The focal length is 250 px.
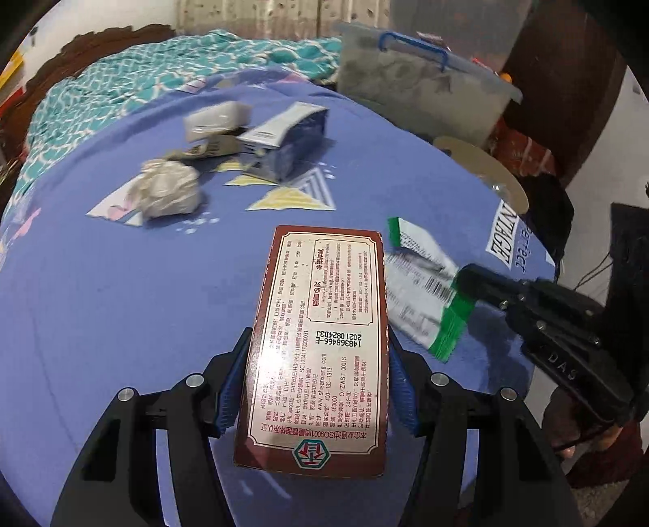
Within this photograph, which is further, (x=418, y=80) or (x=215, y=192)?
(x=418, y=80)

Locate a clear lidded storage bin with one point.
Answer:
(421, 89)

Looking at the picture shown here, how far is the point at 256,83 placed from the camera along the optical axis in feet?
1.36

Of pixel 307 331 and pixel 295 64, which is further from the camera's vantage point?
pixel 295 64

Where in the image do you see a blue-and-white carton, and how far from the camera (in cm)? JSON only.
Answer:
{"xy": [283, 146], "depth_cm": 20.3}

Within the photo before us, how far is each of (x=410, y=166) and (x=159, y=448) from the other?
0.36 metres

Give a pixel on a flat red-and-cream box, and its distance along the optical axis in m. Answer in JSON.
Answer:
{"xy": [319, 345], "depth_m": 0.098}

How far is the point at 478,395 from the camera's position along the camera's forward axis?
0.222 feet

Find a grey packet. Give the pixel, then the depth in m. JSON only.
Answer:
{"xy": [215, 120], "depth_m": 0.206}

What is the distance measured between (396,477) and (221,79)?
672 mm

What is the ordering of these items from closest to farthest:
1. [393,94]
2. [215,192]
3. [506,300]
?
[506,300] → [215,192] → [393,94]

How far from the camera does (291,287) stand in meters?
0.11

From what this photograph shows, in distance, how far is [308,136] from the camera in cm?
24.2

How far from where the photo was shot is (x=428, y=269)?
168mm

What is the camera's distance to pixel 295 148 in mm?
225

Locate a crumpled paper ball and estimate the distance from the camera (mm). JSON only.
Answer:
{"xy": [168, 193], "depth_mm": 174}

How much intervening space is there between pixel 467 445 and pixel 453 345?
0.244ft

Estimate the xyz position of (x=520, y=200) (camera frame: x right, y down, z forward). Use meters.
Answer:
(0.381, -0.135, 0.340)

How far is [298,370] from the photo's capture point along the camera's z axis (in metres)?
0.09

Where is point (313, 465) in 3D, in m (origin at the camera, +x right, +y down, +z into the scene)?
(-0.002, 0.071, 0.071)

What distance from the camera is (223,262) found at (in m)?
0.17

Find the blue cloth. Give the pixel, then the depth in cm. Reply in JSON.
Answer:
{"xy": [122, 284], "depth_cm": 15.3}

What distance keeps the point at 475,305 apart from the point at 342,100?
399 mm
